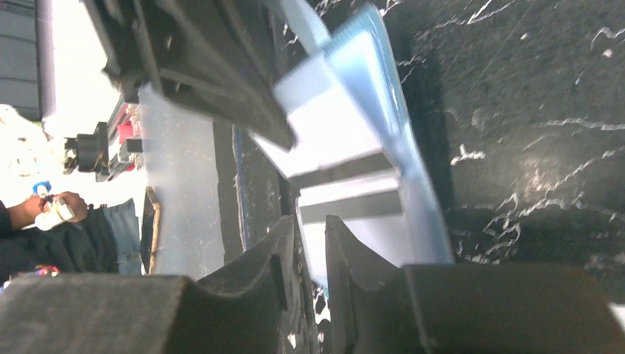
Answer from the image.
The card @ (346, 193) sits 175 mm from the camera.
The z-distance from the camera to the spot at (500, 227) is 141 mm.
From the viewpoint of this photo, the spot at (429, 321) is 30 mm away.
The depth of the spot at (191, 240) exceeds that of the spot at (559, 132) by 326 mm.
